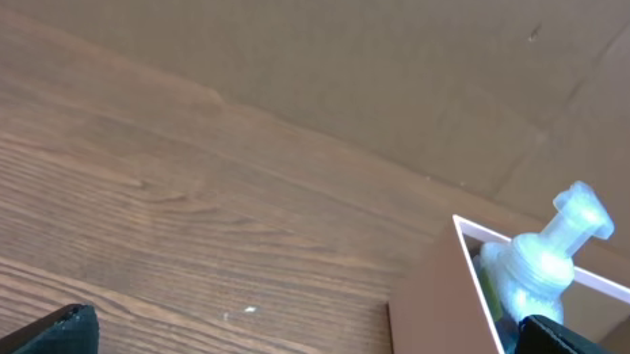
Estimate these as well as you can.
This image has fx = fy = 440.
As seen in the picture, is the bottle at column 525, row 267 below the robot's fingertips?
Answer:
no
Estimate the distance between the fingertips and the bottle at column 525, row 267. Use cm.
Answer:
23.2 centimetres
